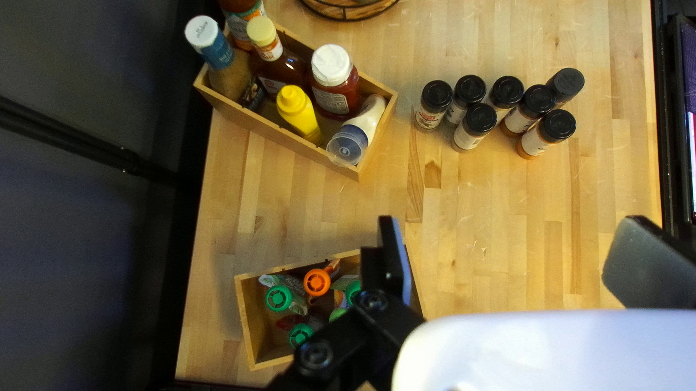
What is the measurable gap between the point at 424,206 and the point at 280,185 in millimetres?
247

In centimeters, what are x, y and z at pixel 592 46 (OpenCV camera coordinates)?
(43.0, -27.6, 66.7)

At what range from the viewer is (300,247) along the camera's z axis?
0.64 meters

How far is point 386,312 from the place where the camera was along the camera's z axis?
0.334 ft

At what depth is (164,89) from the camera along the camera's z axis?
2.649ft

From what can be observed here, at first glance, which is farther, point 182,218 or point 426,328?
point 182,218

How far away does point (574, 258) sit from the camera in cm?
61.0

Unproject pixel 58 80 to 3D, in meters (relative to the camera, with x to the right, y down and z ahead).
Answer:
(-0.421, -0.181, 0.561)

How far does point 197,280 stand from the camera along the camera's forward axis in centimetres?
63.8

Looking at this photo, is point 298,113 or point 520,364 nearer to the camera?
point 520,364

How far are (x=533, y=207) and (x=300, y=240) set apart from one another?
0.39m

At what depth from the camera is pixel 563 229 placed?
618 millimetres

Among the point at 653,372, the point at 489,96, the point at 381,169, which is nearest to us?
the point at 653,372

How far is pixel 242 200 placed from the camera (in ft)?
2.15

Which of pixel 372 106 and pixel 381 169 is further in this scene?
pixel 381 169

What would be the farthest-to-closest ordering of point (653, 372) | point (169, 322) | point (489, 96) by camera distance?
point (169, 322), point (489, 96), point (653, 372)

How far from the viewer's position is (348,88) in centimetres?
55.2

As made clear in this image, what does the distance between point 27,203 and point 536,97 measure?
0.72 meters

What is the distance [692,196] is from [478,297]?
363 millimetres

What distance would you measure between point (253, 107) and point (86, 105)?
0.877ft

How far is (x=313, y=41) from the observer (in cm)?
69.6

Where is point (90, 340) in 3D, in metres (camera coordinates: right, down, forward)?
(-0.424, 0.226, 0.633)

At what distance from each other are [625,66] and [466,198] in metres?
0.36
